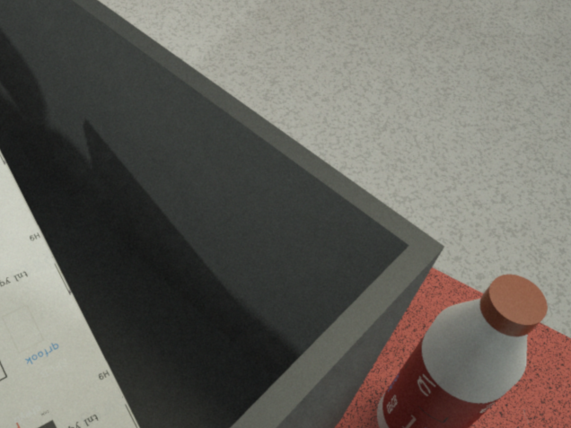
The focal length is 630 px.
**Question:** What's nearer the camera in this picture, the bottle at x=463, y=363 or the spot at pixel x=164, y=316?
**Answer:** That's the bottle at x=463, y=363.

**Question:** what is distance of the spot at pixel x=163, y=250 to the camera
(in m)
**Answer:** 0.48 m from the camera.

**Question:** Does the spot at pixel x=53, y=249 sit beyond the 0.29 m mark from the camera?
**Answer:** yes

